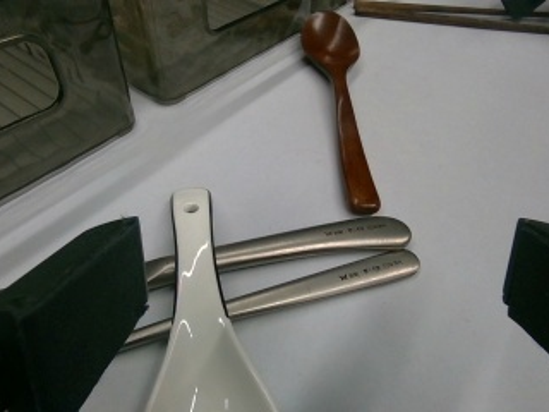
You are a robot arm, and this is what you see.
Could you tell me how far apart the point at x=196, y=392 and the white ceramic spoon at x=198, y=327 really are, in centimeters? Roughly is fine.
2 cm

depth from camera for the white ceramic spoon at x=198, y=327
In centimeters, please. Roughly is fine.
13 cm

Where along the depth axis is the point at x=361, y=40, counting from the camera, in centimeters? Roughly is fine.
30 cm

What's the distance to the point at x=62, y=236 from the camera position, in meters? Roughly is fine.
0.16 m

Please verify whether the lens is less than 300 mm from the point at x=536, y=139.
Yes

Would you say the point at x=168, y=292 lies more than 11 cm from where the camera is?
Yes

